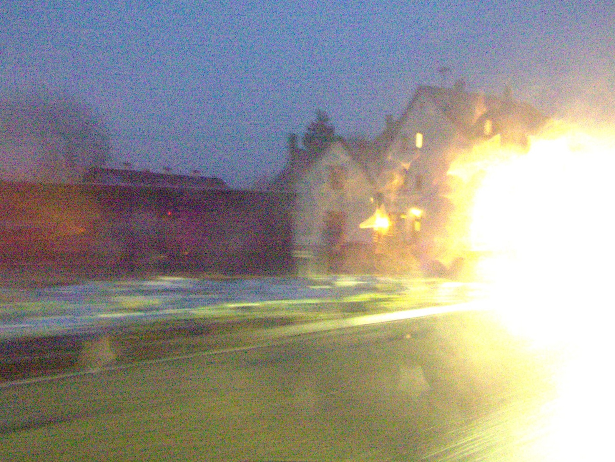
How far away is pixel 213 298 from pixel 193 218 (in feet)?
53.1

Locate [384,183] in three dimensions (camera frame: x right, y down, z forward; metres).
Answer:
(8.24, -4.93, 41.27)

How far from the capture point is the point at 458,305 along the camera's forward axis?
823 cm

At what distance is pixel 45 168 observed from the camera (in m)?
28.9

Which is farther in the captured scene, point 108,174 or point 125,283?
point 108,174

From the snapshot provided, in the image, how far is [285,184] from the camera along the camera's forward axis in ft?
87.8

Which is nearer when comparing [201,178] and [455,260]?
[455,260]

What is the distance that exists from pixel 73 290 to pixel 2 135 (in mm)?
24498

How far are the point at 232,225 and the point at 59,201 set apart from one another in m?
10.3

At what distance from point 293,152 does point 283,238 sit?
22.2 ft

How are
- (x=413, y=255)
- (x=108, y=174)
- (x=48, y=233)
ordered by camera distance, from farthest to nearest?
(x=108, y=174), (x=413, y=255), (x=48, y=233)

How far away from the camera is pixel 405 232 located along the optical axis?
124 ft

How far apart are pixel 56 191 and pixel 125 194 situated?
3725mm

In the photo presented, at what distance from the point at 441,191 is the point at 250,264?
1817 cm

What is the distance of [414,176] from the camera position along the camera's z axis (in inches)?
1443

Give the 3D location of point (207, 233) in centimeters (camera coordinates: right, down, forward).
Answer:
(-653, 13, 2444)

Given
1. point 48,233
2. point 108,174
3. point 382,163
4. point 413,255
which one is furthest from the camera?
point 382,163

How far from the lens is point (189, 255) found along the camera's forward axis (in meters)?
24.0

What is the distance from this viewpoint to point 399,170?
3900 cm

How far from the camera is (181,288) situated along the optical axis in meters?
10.4

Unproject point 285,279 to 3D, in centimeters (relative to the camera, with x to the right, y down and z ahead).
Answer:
(-71, 149, 1201)

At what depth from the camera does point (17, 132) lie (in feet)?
88.4

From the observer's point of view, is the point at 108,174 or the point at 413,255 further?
the point at 108,174
